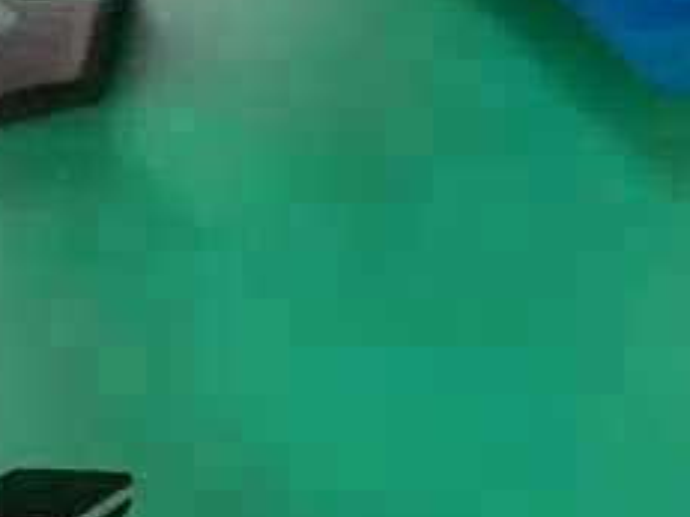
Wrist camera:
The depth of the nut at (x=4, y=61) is 9.4 in.
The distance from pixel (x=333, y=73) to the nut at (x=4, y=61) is 4.6 in.
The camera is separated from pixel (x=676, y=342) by 13.1 in.
